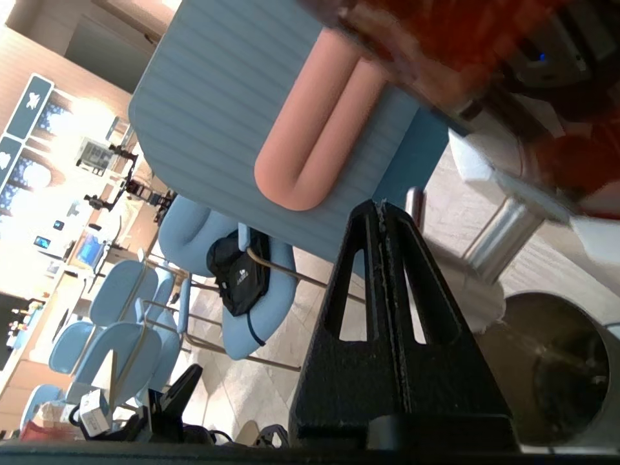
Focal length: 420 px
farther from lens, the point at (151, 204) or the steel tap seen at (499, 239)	the point at (151, 204)
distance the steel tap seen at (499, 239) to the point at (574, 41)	3.2 inches
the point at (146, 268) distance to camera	112.1 inches
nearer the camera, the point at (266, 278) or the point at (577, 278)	the point at (577, 278)
